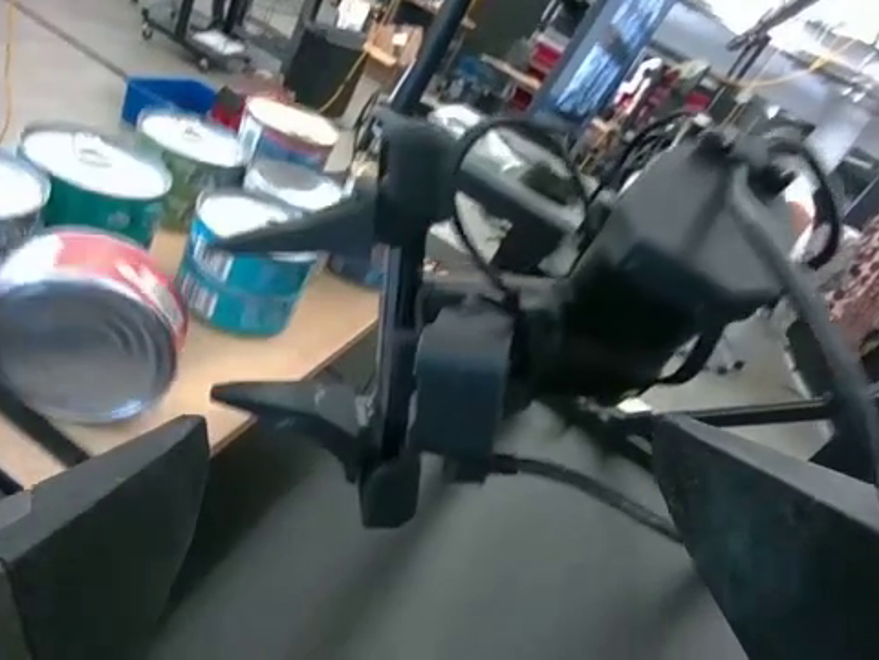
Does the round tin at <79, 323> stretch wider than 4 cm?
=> Yes
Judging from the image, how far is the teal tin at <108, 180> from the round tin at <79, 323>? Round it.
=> 13 cm
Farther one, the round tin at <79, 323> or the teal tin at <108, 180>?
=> The teal tin
